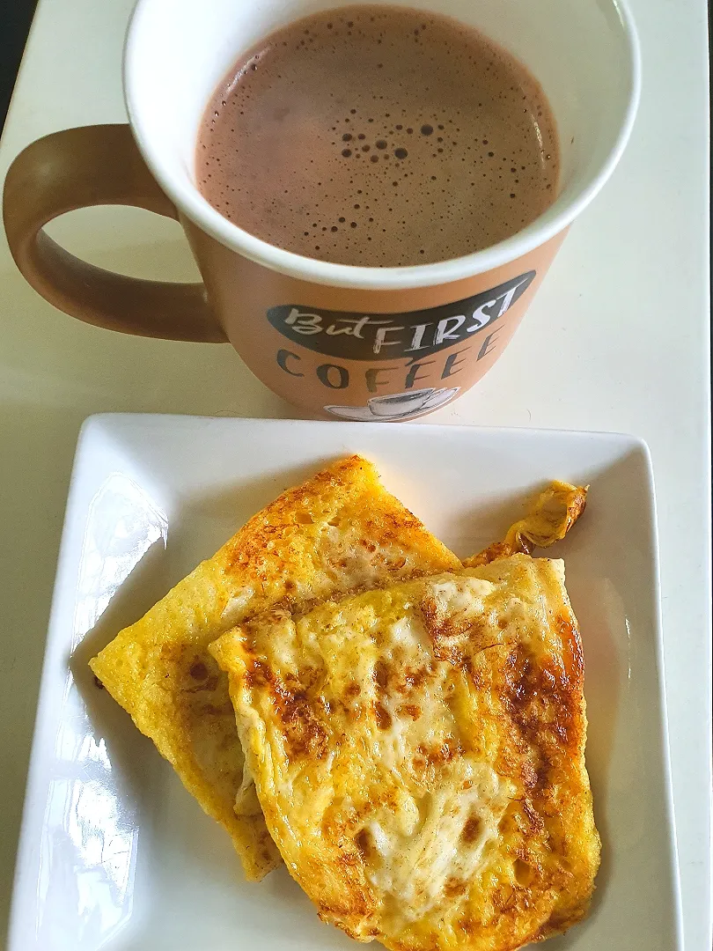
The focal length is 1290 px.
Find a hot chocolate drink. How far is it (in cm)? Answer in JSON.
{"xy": [378, 140], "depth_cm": 28.3}
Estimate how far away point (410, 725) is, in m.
0.278
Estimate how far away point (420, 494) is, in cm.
31.3
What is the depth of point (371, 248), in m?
0.271
